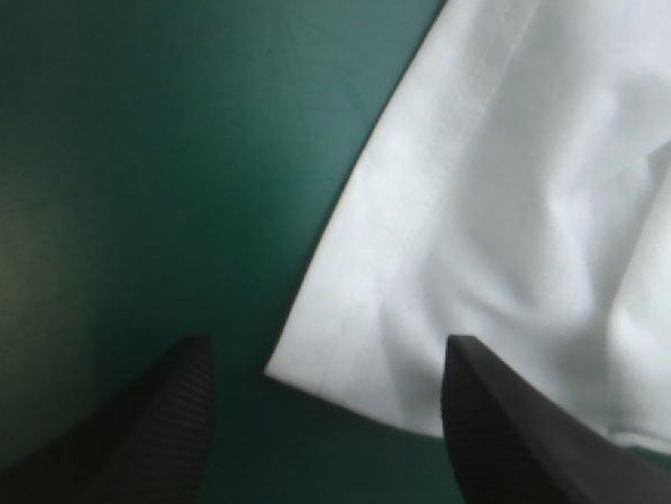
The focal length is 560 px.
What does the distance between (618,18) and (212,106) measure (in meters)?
0.098

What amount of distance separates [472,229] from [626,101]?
0.158ft

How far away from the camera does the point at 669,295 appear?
0.143 metres

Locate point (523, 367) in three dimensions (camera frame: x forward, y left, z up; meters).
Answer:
(0.140, -0.046, -0.028)

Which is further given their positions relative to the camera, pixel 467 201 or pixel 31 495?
pixel 467 201

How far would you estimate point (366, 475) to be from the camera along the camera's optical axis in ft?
0.478

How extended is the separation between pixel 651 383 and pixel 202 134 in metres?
0.126

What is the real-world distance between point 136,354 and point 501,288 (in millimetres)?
88

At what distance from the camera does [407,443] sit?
5.79 inches

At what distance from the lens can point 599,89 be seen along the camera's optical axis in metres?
0.133

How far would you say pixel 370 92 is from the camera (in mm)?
136

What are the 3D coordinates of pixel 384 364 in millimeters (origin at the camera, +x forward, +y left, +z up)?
(139, -12, -28)

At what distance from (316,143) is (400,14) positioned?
0.123ft

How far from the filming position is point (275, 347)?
13.6cm

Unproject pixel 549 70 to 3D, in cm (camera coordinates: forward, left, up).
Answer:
(13.2, -5.0, 4.3)

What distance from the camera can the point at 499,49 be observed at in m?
0.133

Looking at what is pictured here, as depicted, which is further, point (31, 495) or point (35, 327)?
point (35, 327)

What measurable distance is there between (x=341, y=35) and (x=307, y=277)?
0.193 feet

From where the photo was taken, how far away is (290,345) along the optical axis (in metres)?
0.136

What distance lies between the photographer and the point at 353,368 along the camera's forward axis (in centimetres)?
13.8

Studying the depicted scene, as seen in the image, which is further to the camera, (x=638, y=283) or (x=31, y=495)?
(x=638, y=283)
